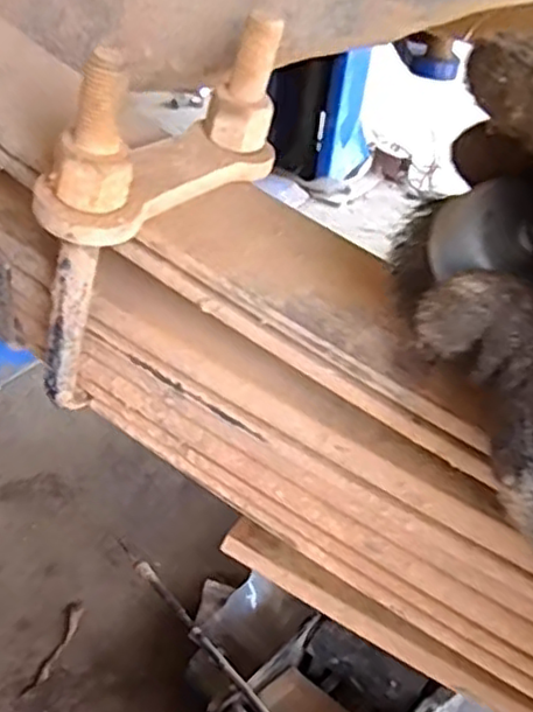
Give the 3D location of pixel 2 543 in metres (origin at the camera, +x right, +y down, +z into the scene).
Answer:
(-0.409, 0.292, 1.098)

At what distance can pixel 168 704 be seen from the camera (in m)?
0.930

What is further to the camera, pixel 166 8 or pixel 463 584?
pixel 166 8

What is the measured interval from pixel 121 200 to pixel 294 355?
0.249ft

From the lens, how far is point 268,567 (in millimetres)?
309

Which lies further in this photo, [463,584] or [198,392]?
[198,392]

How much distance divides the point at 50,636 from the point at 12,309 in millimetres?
810

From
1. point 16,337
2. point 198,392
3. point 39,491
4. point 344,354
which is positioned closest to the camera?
point 344,354

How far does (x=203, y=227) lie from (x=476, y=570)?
150 millimetres

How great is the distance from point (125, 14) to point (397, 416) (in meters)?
0.227

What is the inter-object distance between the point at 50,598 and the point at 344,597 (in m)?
0.845

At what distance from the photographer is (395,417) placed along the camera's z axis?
0.232 m

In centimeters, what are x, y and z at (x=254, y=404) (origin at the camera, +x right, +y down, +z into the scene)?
(-0.5, 1.8, 26.0)

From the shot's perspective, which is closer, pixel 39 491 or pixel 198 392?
pixel 198 392

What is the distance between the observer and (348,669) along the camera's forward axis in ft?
2.854

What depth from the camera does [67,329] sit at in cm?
27.5

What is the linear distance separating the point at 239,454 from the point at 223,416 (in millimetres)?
17

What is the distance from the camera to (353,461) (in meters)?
0.246

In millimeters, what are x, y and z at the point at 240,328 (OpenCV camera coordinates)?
(-9, -9, 251)

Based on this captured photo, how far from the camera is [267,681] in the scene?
848 mm

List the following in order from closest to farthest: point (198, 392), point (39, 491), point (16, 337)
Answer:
point (198, 392), point (16, 337), point (39, 491)

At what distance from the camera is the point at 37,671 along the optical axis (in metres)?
0.932

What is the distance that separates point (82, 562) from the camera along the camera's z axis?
1.088 meters
